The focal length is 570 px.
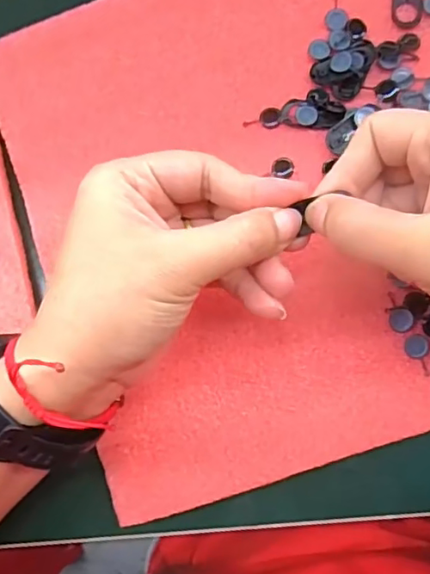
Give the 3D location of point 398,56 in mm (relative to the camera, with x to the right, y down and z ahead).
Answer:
(90, -113, 278)

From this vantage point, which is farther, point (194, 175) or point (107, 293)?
point (194, 175)

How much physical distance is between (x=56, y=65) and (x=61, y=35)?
0.055 ft

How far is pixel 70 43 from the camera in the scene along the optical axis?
0.311 m

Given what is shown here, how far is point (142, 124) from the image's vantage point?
0.983 ft

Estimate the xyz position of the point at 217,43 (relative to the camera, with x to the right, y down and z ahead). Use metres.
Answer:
(0.001, -0.126, 0.298)

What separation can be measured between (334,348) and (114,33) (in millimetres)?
200

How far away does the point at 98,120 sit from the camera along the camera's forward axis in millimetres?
304

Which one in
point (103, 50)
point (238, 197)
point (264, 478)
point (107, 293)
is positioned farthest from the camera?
point (103, 50)

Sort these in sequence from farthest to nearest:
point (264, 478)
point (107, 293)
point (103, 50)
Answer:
point (103, 50) > point (264, 478) > point (107, 293)

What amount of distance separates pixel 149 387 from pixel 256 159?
12.5 cm

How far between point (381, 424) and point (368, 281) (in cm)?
6.7

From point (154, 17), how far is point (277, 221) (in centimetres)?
15.3

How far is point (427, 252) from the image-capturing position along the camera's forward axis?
0.611 ft

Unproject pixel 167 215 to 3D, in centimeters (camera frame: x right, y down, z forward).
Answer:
(-1.9, -2.9, 23.2)

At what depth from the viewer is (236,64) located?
29.5 cm

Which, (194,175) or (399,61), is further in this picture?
(399,61)

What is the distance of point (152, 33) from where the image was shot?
303 millimetres

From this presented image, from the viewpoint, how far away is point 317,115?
277 mm

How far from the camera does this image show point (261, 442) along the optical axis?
0.266 metres

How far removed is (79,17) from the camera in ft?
1.027

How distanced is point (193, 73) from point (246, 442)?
18.8cm
